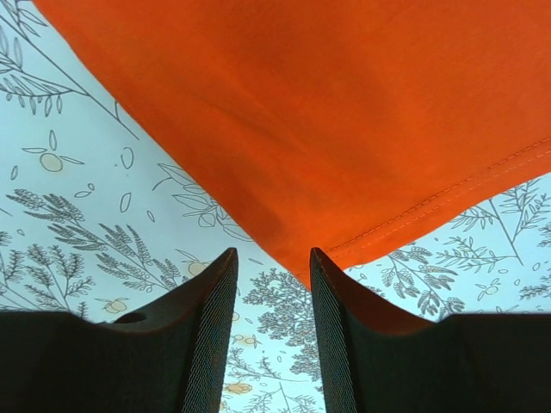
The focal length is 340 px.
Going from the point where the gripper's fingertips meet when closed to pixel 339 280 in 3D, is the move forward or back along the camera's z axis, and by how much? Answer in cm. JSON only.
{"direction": "back", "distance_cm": 4.7}

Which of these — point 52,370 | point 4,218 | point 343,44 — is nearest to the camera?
point 52,370

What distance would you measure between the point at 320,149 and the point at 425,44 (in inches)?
2.20

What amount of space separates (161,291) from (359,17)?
0.173m

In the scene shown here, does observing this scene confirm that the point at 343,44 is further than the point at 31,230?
No

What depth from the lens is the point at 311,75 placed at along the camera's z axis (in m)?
0.128

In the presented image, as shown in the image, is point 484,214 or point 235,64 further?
point 484,214

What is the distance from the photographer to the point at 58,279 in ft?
0.624

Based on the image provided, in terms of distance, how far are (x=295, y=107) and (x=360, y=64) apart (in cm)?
2.9

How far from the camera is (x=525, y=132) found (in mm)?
147

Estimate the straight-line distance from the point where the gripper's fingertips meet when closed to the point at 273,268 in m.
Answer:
0.048

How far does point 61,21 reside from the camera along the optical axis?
116mm

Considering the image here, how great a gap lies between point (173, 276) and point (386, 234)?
12.2 centimetres

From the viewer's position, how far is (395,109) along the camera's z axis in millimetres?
139

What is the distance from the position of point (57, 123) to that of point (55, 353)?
0.442 feet

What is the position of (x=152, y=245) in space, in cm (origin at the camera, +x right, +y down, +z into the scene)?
(-6.5, 1.9, 18.0)

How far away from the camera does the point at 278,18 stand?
0.116 meters

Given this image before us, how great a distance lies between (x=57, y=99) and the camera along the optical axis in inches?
5.20

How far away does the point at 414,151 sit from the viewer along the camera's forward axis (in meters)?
0.151

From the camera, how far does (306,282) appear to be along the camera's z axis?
203mm

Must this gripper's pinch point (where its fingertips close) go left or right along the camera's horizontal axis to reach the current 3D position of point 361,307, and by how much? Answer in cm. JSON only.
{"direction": "right", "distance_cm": 2.2}

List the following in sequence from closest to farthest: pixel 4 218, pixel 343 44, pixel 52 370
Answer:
pixel 52 370
pixel 343 44
pixel 4 218

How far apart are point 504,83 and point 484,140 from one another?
2.5 cm

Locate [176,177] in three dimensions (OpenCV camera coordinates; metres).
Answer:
(-0.046, -0.015, 0.156)

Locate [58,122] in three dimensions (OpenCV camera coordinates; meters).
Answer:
(-0.089, -0.036, 0.138)

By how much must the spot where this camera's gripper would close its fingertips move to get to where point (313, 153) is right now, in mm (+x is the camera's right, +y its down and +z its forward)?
(18, -44, 2)

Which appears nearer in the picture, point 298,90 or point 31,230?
point 298,90
